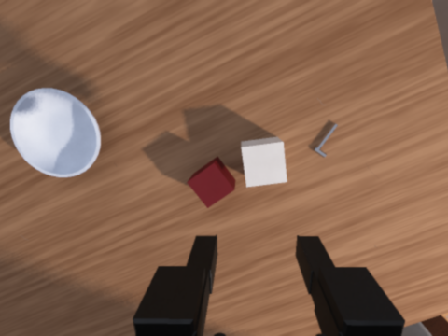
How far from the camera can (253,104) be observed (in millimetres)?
237

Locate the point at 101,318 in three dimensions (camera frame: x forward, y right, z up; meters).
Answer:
(0.319, -0.157, -0.197)

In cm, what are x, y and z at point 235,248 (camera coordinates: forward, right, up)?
(27.9, 1.5, -9.6)

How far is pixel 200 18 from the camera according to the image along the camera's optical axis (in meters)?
0.222

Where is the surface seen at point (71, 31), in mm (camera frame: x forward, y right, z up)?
(235, -144, 130)

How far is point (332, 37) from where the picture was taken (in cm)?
21.6

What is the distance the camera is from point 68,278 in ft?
1.007

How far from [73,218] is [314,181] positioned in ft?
0.917

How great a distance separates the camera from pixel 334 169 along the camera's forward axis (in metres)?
0.246

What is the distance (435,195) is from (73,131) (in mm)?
395

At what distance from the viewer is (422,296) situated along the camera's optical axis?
276 mm

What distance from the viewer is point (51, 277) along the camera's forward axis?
1.012ft

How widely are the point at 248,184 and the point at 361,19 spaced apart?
18.6 cm

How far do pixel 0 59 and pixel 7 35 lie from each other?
2.4 cm

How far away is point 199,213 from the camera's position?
0.272 meters

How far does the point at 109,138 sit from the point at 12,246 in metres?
0.188

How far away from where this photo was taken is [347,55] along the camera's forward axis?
218 mm
